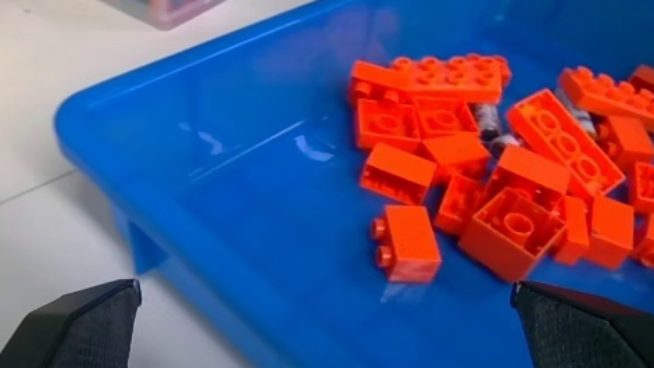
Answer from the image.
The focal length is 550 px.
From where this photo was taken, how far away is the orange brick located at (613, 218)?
I'd say 243mm.
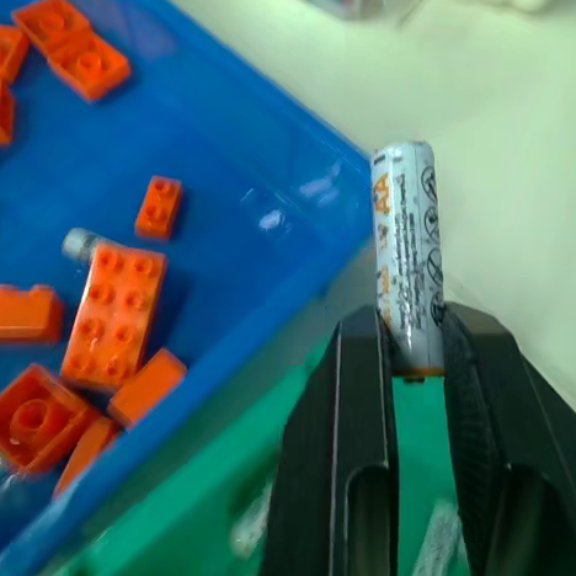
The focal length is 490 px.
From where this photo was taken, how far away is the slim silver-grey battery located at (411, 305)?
I'd say 96mm.
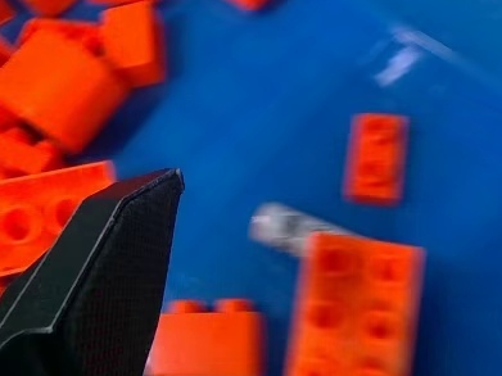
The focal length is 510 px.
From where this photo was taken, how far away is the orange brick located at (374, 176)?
I'd say 170mm.
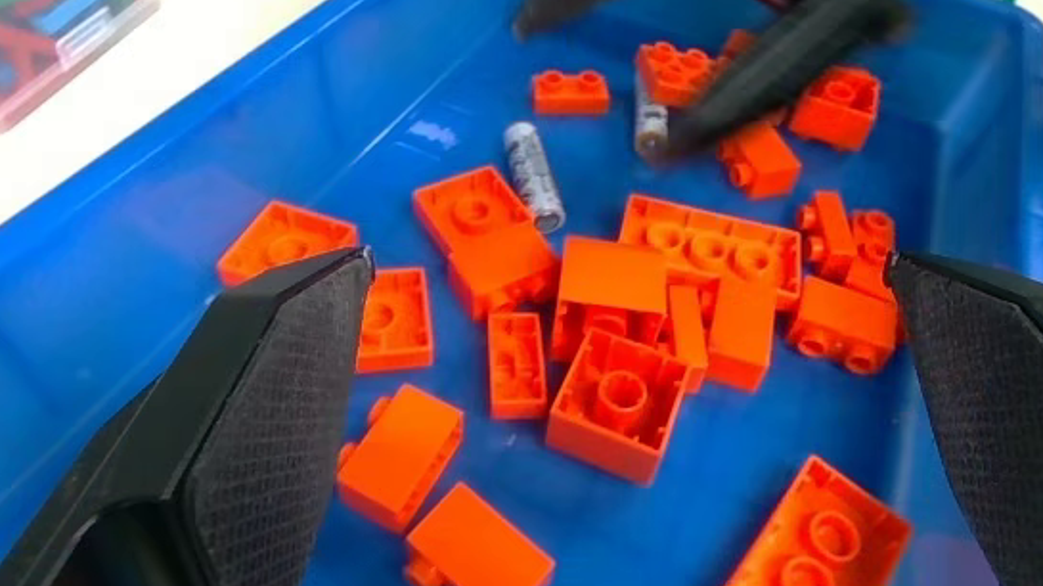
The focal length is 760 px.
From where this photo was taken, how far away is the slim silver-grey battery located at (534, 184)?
I'd say 263mm.
